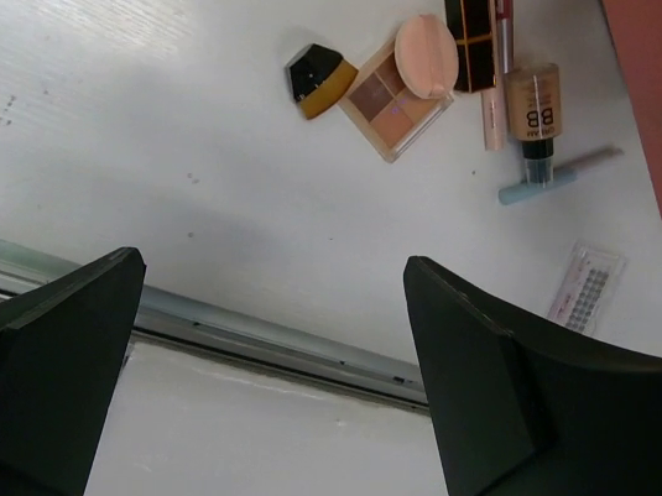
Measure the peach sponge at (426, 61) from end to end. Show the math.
Real size ≈ 5.7 cm
Edge pixels: (426, 14), (426, 98)
Apparent size = 98 − 14 = 84 px
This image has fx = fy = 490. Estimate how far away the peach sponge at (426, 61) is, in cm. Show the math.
Depth = focal length × real size / apparent size = 490 × 5.7 / 84 = 33.2 cm
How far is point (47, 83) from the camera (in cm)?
29.0
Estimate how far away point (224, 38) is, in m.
0.311
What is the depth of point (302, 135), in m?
0.344
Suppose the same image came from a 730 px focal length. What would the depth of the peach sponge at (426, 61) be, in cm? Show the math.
Depth = focal length × real size / apparent size = 730 × 5.7 / 84 = 49.5 cm
